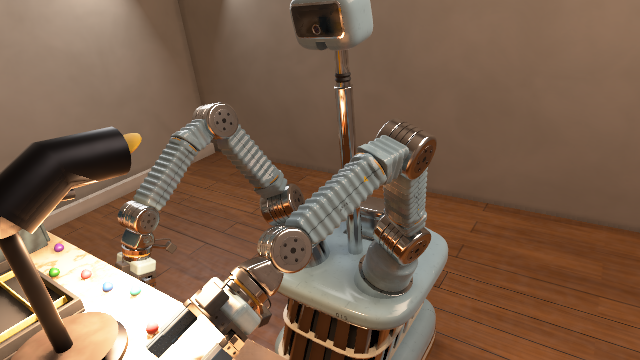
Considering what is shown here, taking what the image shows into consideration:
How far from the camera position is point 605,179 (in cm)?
193.9

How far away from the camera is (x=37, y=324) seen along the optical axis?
648 millimetres

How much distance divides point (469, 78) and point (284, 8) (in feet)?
4.116

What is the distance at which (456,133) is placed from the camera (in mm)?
2267

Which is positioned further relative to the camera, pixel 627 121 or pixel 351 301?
pixel 627 121

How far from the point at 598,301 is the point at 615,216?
0.615 metres

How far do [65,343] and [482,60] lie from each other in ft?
6.758

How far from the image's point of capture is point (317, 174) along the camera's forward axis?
9.604 ft

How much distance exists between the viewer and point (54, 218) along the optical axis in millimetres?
2562

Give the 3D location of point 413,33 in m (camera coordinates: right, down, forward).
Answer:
(0.507, -0.795, 2.176)

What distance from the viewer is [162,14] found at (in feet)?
9.893

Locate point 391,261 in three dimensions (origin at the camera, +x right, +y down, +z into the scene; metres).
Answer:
(0.188, 0.214, 1.055)

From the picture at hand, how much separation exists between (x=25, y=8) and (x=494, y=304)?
291.6 cm

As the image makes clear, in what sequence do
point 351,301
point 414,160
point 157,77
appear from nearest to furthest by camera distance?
point 414,160 → point 351,301 → point 157,77

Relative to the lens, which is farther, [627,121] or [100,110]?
[100,110]

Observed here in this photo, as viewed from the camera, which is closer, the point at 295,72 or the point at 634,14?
the point at 634,14

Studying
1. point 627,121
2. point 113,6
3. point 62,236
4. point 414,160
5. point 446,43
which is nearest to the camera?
point 414,160

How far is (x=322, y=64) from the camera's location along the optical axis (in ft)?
8.488

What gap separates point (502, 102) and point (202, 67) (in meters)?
2.290

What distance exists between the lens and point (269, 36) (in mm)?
2737

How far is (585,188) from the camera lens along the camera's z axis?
6.578 ft

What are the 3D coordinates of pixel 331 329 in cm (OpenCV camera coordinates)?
(3.5, 45.2, 121.2)

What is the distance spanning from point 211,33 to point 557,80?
2344mm
